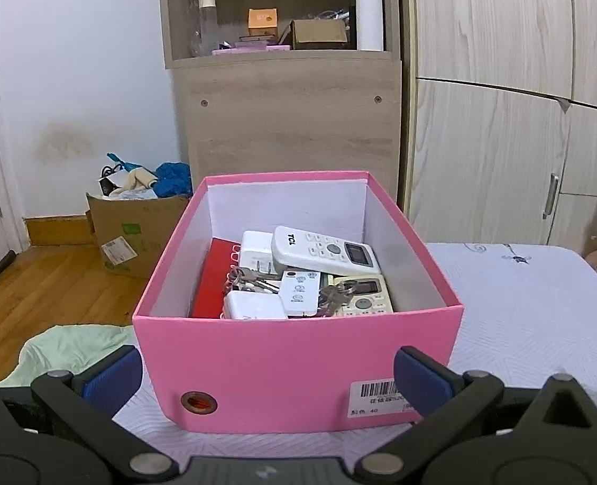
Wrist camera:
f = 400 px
distance from the white TCL remote at pixel (325, 251) to the green cloth at pixel (69, 349) is roughly 65.8 cm
distance from the beige remote at pixel (365, 295) to the red notebook at pixel (213, 276) is roughly 15.8 cm
distance from the smaller white remote at pixel (300, 292) to the pink box at pixel (296, 370) is roughly 14.5 cm
distance from the surface at (157, 144) to the surface at (311, 428) is roughly 110.8 cm
distance from the surface at (270, 1) to the surface at (176, 175) is roughly 55.3 cm
distance from the surface at (294, 399) to the surface at (97, 382) is roughly 17.3 cm
Relative to the pink box at pixel (296, 370), the green cloth at pixel (69, 349) is further back by 50.8 cm.
Seen from the camera, the beige remote at pixel (365, 295) lies at a depth of 38.9 cm.
